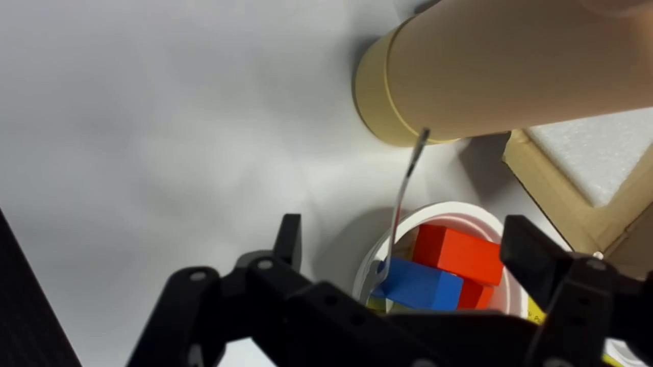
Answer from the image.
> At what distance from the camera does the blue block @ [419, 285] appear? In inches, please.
9.7in
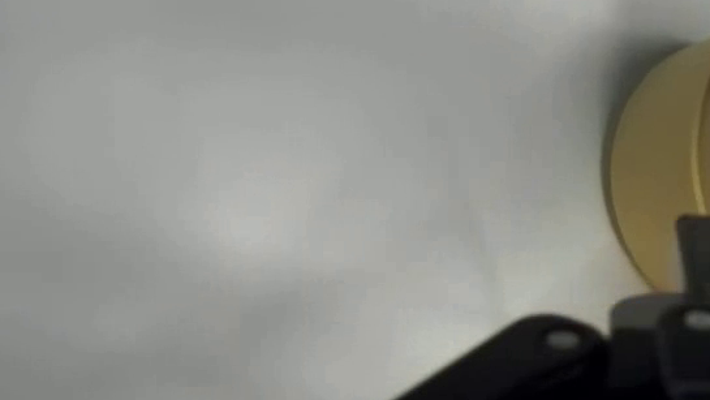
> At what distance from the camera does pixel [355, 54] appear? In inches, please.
10.6in
